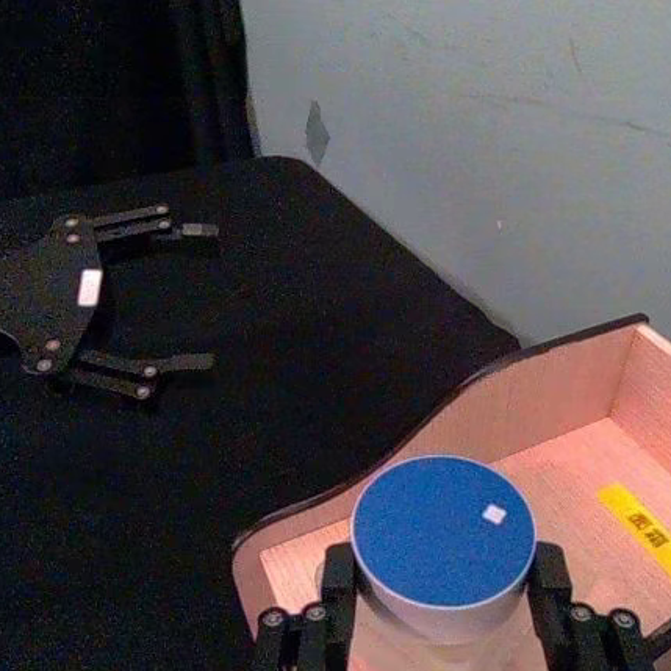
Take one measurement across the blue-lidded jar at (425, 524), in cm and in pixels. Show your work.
Real span: about 4.7 cm
Opposite edges: (373, 479), (516, 604)
Span in pixels = sqrt((516 - 373)^2 + (604 - 479)^2) = 190 px
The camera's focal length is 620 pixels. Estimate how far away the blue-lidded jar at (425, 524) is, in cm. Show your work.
Depth = focal length * real span / span in pixels = 620 * 4.7 / 190 = 15.3 cm
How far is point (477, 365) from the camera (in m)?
0.457
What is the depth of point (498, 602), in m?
0.144
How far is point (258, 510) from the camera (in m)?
0.350
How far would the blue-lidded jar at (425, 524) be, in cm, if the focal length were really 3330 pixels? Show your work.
Depth = focal length * real span / span in pixels = 3330 * 4.7 / 190 = 82.4 cm
